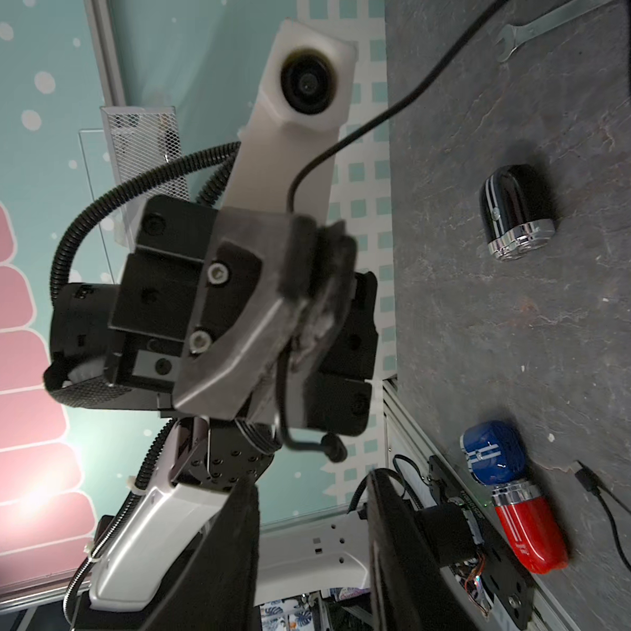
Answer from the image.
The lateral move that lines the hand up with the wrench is 0.169 metres to the right.
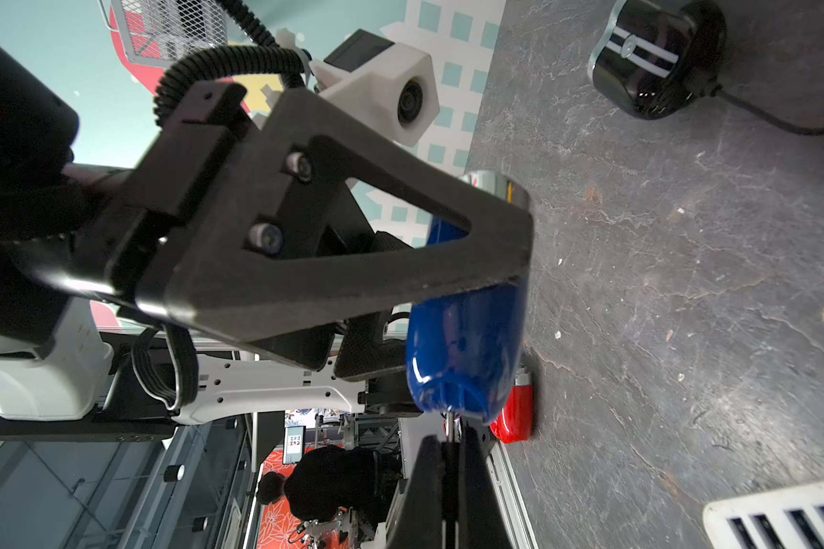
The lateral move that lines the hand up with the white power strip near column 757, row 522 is 0.113 metres to the right.
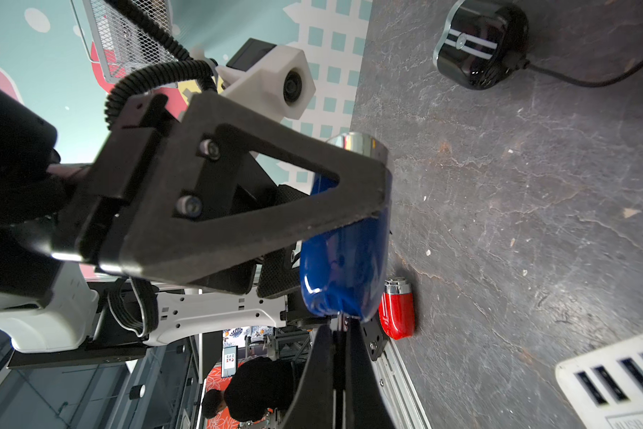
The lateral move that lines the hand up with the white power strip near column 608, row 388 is 0.127 metres to the right.
